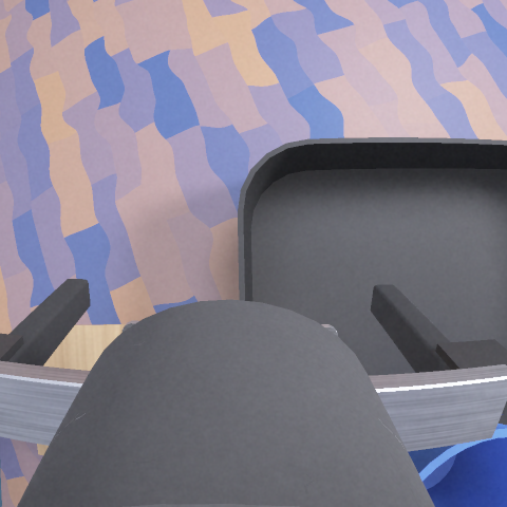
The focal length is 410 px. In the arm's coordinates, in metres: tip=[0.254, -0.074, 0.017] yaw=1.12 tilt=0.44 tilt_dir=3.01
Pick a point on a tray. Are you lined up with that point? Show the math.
Tray: pixel (462, 265)
Where the gripper would land: (247, 301)
Error right in the image ~ 0.111 m
Error up in the image ~ 0.018 m
Image right, in the arm's axes = (cos(yaw), sin(yaw)) = (cos(1.12), sin(1.12)) = (0.436, 0.900)
Image up, in the arm's axes = (-sin(yaw), cos(yaw)) = (-0.900, 0.436)
Move = error right * image right + error up * image up = 0.111 * (0.436, 0.900) + 0.018 * (-0.900, 0.436) = (0.032, 0.108) m
New position = tip + move = (0.254, -0.074) + (0.032, 0.108) = (0.286, 0.034) m
Length of the move = sqrt(0.032**2 + 0.108**2) = 0.113 m
Lined up (within 0.02 m)? 0.113 >= 0.02, so no
